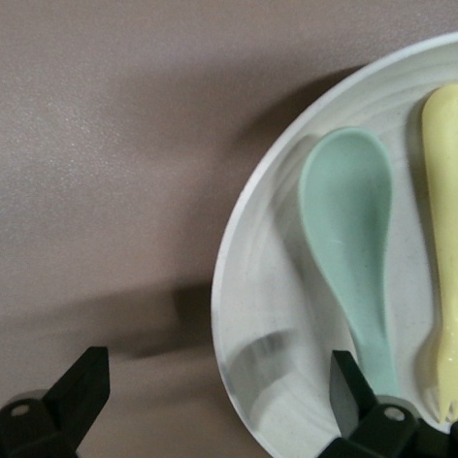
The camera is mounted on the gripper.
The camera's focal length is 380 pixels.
(1) What direction, left or right, puts the gripper in line with the plate near (278, 319)?
Solution: Right.
(2) Estimate the straight-line distance from the gripper tips to the fork near (452, 109).
Solution: 141 millimetres.
(3) Tell me whether the hand should shift up or down, as the wrist camera sees it, to point at the green-grey spoon near (344, 183).
Solution: Up.
(4) For the green-grey spoon near (344, 183), what's the left/right correction for the gripper?
Solution: 48 millimetres right.
